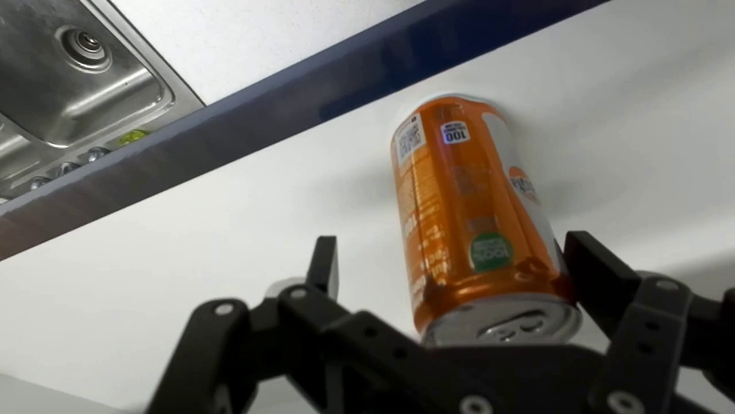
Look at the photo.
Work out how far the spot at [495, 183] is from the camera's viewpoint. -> approx. 15.8 centimeters
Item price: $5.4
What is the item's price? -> The item's price is $5.4.
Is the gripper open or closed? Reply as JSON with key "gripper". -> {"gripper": "open"}
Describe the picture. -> A black gripper reaches around an orange drink can on a white surface, with a metal sink beyond a dark blue edge.
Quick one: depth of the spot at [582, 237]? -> approx. 14.8 centimeters
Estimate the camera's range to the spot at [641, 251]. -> approx. 27.4 centimeters
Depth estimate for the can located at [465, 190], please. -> approx. 15.6 centimeters
